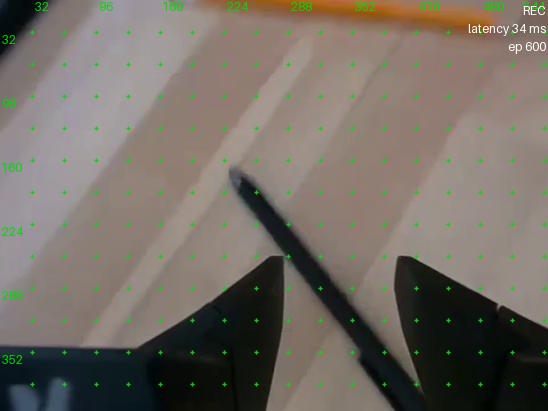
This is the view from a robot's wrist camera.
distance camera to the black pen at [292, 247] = 17.1 centimetres.
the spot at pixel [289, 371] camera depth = 16.0 centimetres.
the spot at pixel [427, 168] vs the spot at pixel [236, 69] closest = The spot at pixel [427, 168].
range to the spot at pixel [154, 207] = 19.0 centimetres.
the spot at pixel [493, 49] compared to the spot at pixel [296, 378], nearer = The spot at pixel [296, 378].
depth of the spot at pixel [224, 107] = 19.9 centimetres.
